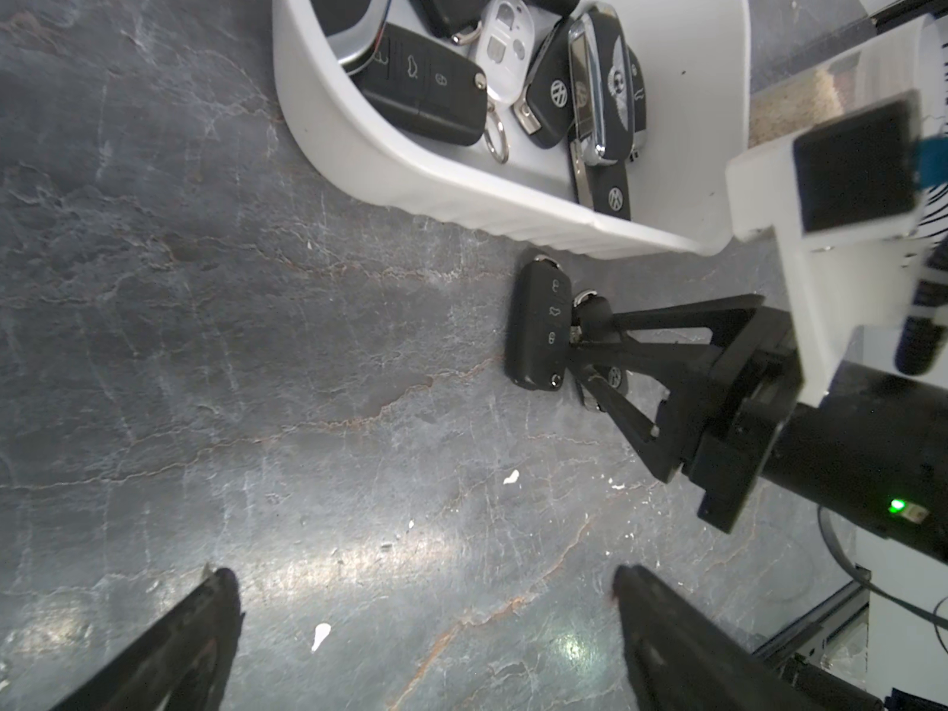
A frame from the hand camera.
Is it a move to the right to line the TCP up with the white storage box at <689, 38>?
yes

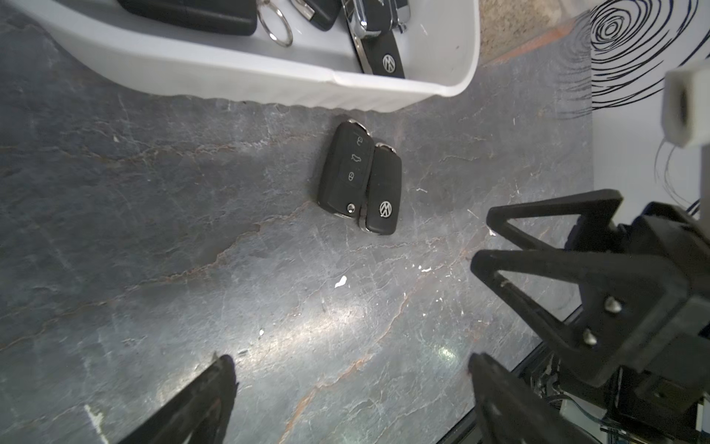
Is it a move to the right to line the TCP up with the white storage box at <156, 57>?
no

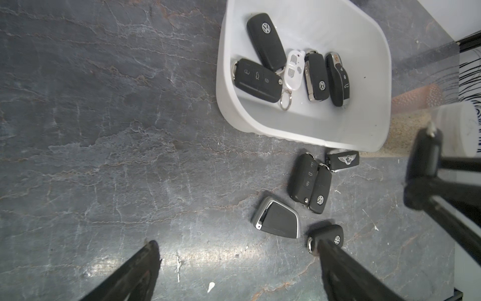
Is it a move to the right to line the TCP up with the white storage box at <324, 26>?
yes

